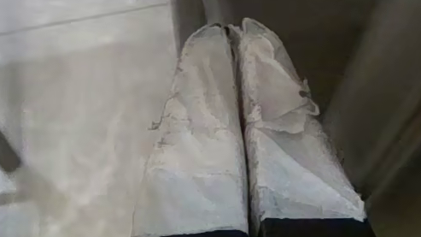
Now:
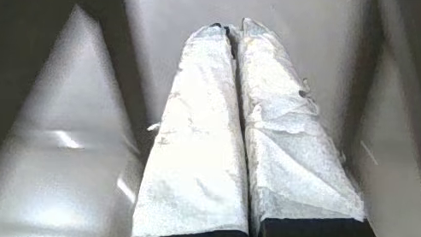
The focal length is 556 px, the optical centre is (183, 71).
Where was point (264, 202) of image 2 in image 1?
on the gripper
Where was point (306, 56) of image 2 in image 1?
out of view
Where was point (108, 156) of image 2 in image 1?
out of view
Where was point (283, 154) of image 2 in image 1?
on the gripper
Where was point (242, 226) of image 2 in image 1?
on the gripper
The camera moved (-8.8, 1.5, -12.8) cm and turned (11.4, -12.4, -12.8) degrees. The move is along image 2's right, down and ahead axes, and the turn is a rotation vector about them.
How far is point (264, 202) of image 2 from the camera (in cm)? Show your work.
In image 1: it moves with the camera, so can't triangulate
Depth by eye ~ 8.8 cm
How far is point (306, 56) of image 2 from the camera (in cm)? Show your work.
In image 1: out of view, so can't triangulate
Depth by eye ~ 129.3 cm
